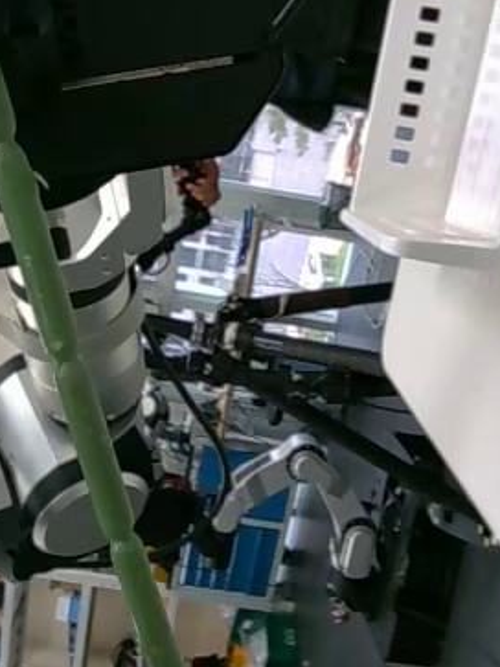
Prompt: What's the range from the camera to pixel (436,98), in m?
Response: Looks like 0.785 meters.

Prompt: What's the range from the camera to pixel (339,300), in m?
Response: Looks like 1.443 meters.

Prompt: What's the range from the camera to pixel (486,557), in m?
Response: Looks like 2.263 meters.

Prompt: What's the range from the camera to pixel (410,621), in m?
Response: Looks like 2.496 meters.

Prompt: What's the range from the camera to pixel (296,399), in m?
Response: Looks like 1.366 meters.

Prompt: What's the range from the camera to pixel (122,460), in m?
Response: Looks like 0.462 meters.

